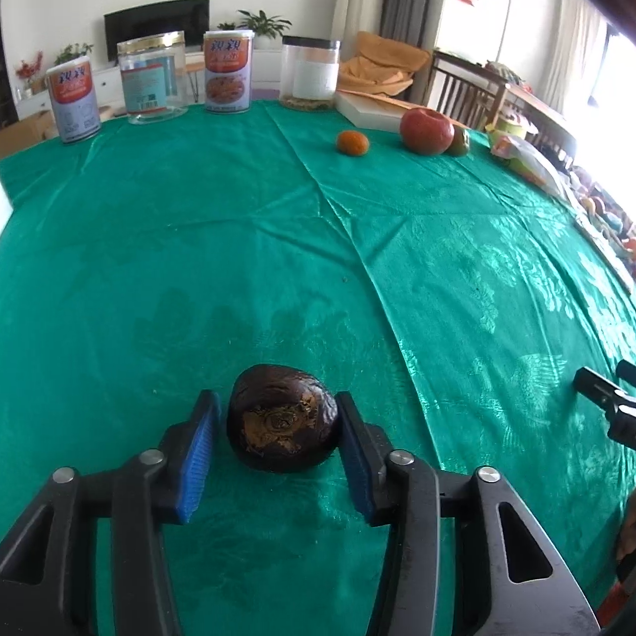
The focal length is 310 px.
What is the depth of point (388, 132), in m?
0.333
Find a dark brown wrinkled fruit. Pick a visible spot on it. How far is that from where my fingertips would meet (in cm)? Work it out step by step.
Where the fingertips would meet: pixel (272, 399), depth ≈ 13.1 cm
Dark brown wrinkled fruit: pixel (281, 411), depth ≈ 9.5 cm
Forward = object depth − fingertip depth = 9.5 − 13.1 = -3.6 cm
Right of the fingertips ≈ 0.3 cm
Down from the fingertips ≈ -0.5 cm
Straight-line distance = √(forward² + right² + down²) = √((-3.6)² + 0.3² + (-0.5)²) = 3.6 cm
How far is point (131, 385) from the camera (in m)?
0.127
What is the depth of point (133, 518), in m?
0.051
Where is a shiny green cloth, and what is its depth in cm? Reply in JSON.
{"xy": [163, 259], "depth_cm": 17.2}
